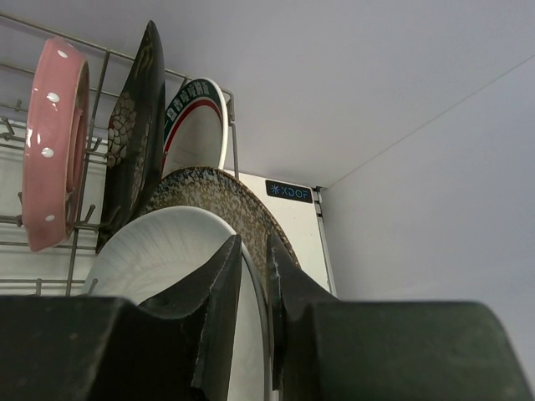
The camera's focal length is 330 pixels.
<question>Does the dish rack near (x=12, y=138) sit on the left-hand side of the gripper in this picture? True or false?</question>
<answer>True</answer>
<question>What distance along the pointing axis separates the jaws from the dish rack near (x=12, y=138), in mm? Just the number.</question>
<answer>222</answer>
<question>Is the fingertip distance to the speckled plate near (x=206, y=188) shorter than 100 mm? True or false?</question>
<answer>False</answer>
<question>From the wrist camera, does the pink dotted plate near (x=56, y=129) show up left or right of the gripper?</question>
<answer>left</answer>
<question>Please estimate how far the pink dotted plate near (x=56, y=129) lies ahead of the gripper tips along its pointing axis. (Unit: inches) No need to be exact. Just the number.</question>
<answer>4</answer>
